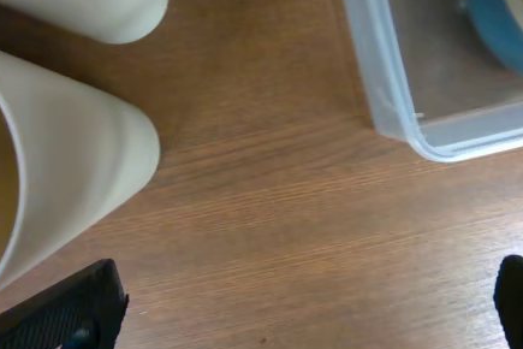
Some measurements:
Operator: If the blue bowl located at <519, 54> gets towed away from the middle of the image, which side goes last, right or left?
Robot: left
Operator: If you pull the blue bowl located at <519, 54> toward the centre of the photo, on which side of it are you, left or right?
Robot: left
